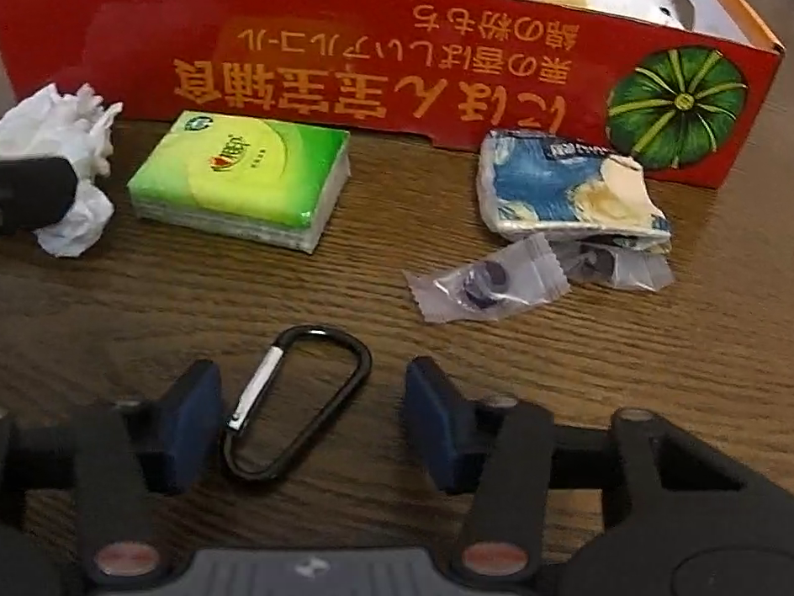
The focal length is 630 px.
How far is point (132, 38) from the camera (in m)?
0.23
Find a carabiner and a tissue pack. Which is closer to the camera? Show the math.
Carabiner: pixel (262, 377), depth ≈ 17.2 cm
Tissue pack: pixel (253, 179), depth ≈ 20.5 cm
Compare the depths: 17.2 < 20.5
Answer: carabiner
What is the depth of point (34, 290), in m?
0.20
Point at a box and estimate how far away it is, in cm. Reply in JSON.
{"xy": [445, 66], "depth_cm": 22.1}
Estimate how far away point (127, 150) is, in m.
0.25
